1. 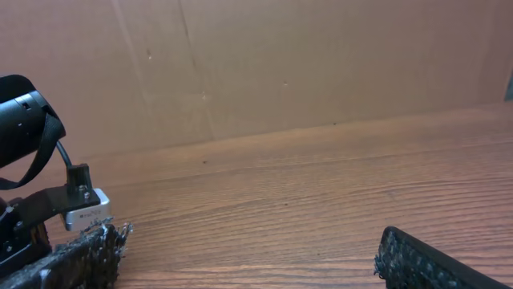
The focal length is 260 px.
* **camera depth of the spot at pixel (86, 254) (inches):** 2.9
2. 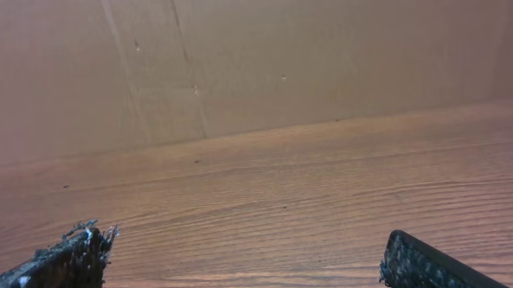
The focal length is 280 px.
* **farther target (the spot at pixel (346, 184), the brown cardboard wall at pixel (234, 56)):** brown cardboard wall at pixel (234, 56)
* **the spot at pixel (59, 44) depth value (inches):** 22.7
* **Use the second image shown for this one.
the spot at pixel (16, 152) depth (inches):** 27.7
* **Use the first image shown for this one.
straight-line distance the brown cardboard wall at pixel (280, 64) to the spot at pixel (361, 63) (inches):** 6.6
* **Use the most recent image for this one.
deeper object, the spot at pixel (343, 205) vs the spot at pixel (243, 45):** spot at pixel (243, 45)
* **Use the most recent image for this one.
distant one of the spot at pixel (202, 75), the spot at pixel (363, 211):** spot at pixel (202, 75)
